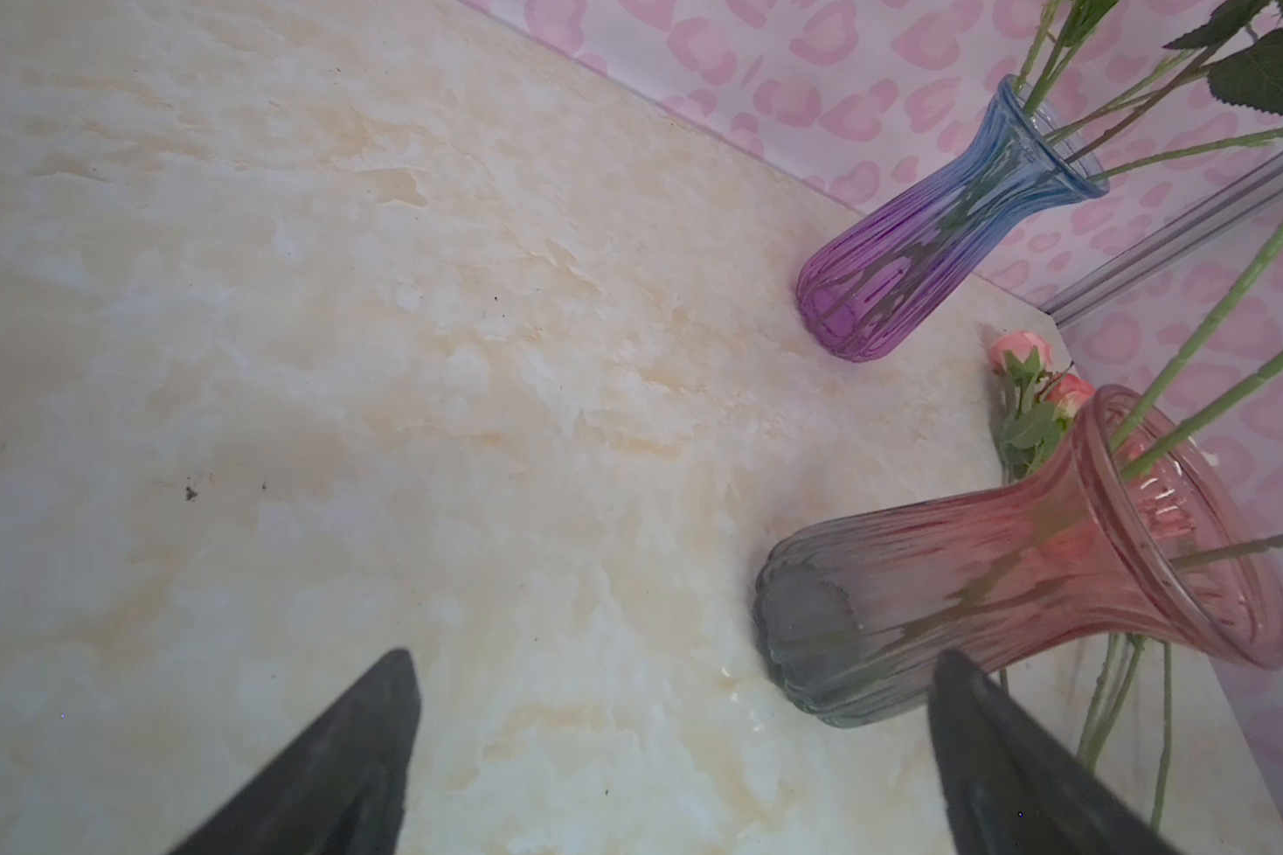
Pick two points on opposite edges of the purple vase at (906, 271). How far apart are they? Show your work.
Real size ≈ 21.3 cm
Edges: (825, 348), (1046, 143)
Size in pixels = √((1046 − 825)² + (348 − 143)²) = 301 px
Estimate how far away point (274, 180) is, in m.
0.334
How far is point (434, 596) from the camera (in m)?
0.273
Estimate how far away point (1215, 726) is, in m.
0.548
